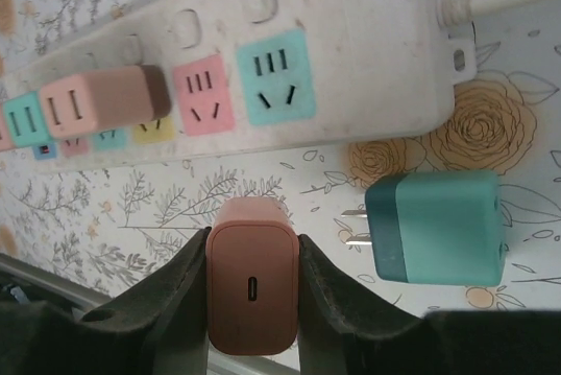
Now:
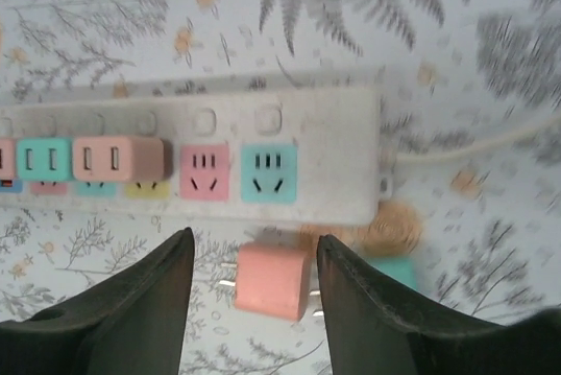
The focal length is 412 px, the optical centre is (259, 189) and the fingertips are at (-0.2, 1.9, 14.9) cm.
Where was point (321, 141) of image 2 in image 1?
[336, 12]
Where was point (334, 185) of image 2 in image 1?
[367, 78]
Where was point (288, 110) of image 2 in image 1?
out of view
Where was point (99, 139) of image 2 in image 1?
[57, 84]
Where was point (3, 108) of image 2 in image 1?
[19, 70]
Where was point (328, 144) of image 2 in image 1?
[347, 14]
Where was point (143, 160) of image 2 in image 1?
[108, 99]
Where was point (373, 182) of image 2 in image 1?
[430, 59]
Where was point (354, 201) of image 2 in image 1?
[401, 97]
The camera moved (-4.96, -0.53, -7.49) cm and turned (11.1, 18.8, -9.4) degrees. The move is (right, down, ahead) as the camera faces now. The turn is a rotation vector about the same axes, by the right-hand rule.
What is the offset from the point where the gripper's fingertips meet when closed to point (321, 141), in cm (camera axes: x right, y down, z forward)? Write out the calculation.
In image 1: (336, 12)
Lens distortion: small
With the camera's turn undone = (336, 12) rotated by (-11.1, -18.8, 9.4) degrees = (219, 105)
Parallax in x = 219 - 321 = -102 px
Pixels from centre = 219 - 259 = -40 px
Depth = (focal length × move right - pixels from centre × move ahead) / parallax = (412 × (-4.96) - (-40) × (-7.49)) / (-102) = (-2043.52 - 299.6) / (-102) = -2343.12 / (-102) = 23.0 cm
Right of the camera = (x - centre x) × depth / focal length = (321 - 259) × 23.0 / 412 = 3.5 cm
Down from the camera = (y - centre y) × depth / focal length = (141 - 189) × 23.0 / 412 = -2.7 cm
From the fingertips = (right, down, depth) - fingertips = (3.5, -2.7, 23.0) - (-0.2, 1.9, 14.9) = (3.7, -4.6, 8.1) cm
Between the fingers? no
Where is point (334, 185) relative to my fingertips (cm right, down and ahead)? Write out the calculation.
In image 1: (367, 78)
Lens distortion: small
With the camera's turn undone = (367, 78) rotated by (-11.1, -18.8, 9.4) degrees = (238, 170)
Parallax in x = 238 - 334 = -96 px
Pixels from centre = 238 - 259 = -21 px
Depth = (focal length × move right - pixels from centre × move ahead) / parallax = (412 × (-4.96) - (-21) × (-7.49)) / (-96) = (-2043.52 - 157.29) / (-96) = -2200.81 / (-96) = 22.9 cm
Right of the camera = (x - centre x) × depth / focal length = (334 - 259) × 22.9 / 412 = 4.2 cm
Down from the camera = (y - centre y) × depth / focal length = (185 - 189) × 22.9 / 412 = -0.2 cm
From the fingertips = (right, down, depth) - fingertips = (4.2, -0.2, 22.9) - (-0.2, 1.9, 14.9) = (4.4, -2.1, 8.0) cm
Between the fingers? no
